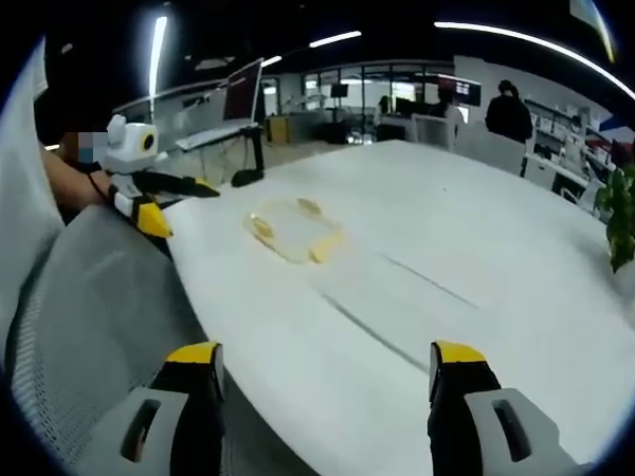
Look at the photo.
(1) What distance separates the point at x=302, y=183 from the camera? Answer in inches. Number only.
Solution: 22.4
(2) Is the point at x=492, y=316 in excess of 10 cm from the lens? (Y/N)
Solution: Y.
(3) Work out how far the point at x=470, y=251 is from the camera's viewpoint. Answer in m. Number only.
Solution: 0.304
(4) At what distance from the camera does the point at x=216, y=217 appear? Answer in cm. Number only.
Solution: 44.0
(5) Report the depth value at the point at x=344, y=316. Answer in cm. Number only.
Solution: 22.9
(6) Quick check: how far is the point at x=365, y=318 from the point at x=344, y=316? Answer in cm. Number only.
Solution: 2.3
